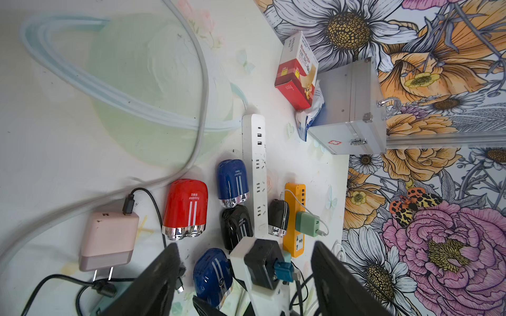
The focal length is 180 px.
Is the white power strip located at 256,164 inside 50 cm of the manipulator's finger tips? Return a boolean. True
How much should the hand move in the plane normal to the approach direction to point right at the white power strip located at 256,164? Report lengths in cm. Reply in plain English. Go 1.6 cm right and 7.6 cm down.
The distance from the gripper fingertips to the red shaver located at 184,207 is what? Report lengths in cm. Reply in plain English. Approximately 14.6 cm.
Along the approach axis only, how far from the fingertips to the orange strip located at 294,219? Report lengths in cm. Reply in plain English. 23.9 cm ahead.
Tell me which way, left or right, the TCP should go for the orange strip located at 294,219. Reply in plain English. Pretty sure it's right.
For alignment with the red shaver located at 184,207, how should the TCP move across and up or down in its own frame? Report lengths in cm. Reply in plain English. In the end effector's frame, pointing the fingers straight at the red shaver located at 184,207 calls for a shift of 7.7 cm left and 6.7 cm down.
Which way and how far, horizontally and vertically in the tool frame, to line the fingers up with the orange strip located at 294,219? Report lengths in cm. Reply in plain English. It's 10.9 cm right and 22.6 cm down in the gripper's frame.
